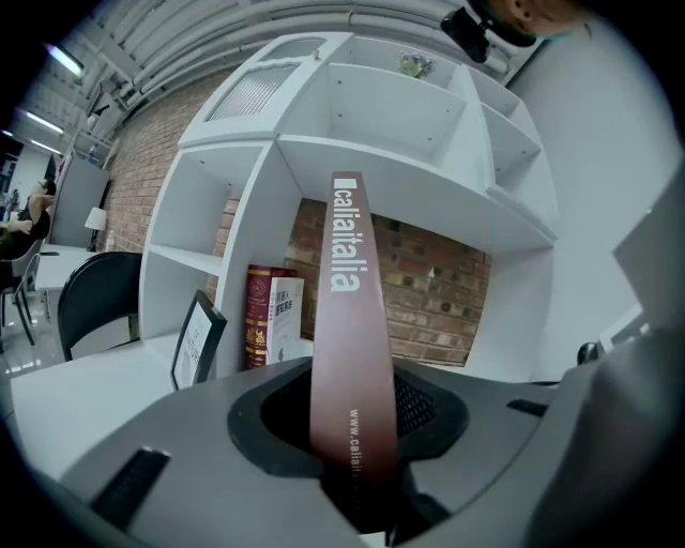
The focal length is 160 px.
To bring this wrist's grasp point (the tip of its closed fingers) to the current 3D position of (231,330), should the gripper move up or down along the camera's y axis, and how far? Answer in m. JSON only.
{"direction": "down", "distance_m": 0.049}

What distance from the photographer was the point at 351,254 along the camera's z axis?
0.326 ft

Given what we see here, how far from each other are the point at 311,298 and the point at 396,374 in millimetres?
479

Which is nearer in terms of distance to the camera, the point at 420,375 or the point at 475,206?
the point at 420,375

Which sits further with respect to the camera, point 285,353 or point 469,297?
point 469,297

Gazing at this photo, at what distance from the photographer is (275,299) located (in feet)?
0.905

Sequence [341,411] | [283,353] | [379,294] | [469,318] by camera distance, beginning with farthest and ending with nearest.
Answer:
[469,318] > [283,353] > [379,294] > [341,411]

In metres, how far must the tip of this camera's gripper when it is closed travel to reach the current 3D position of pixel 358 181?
0.145

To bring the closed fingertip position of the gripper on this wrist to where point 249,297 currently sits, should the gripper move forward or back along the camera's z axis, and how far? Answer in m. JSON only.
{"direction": "forward", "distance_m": 0.170}

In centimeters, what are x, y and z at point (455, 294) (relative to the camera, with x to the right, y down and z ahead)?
(41.7, 7.2, 53.4)

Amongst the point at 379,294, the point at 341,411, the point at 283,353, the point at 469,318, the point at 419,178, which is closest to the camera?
the point at 341,411

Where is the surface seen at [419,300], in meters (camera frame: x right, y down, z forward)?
(0.264, 0.086, 0.535)

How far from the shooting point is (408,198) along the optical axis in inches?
13.30

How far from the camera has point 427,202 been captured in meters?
0.328

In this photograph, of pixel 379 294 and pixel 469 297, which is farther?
pixel 469 297

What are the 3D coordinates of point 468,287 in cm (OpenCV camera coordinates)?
(47.9, 4.5, 53.4)

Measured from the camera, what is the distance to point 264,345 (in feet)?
0.915

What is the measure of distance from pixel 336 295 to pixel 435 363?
655 millimetres

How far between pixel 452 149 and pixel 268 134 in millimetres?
470

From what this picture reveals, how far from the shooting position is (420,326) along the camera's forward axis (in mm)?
534

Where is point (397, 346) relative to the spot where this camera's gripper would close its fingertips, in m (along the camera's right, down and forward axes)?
(0.183, 0.198, 0.423)

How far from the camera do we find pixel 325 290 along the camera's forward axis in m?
0.089

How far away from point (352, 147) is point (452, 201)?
0.760ft

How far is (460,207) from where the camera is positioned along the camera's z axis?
294mm

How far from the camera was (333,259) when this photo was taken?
98mm

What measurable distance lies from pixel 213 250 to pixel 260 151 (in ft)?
1.356

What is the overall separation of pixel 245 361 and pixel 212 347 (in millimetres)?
136
